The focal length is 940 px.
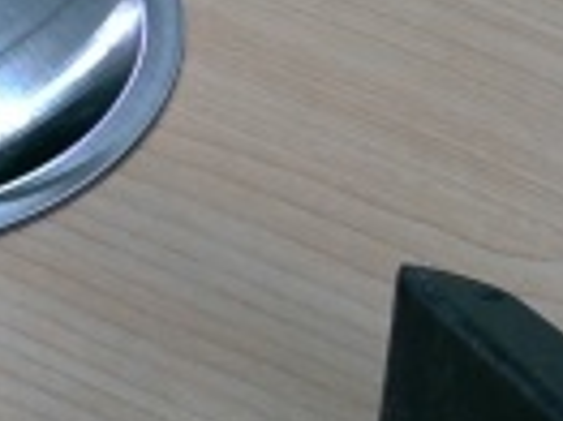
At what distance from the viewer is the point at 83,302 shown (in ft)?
0.60

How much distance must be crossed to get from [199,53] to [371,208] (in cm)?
5.9

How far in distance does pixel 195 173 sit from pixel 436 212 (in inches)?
2.08

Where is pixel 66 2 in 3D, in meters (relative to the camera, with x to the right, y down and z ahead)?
(-0.054, -0.052, 0.231)

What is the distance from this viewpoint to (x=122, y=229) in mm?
197

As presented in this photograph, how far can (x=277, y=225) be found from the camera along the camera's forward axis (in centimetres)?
20.5

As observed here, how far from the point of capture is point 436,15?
0.26 metres

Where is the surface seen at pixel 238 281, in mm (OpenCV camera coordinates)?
(-9, 15, 194)

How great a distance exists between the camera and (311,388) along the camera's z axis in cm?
18.2

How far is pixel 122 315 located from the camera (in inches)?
7.24

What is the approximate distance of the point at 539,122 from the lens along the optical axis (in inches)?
9.41

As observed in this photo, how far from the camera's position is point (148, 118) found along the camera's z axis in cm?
21.5

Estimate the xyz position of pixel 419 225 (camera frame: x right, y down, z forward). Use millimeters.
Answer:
(28, 4, 212)

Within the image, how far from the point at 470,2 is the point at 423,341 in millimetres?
182

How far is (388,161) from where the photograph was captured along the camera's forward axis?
0.22 m
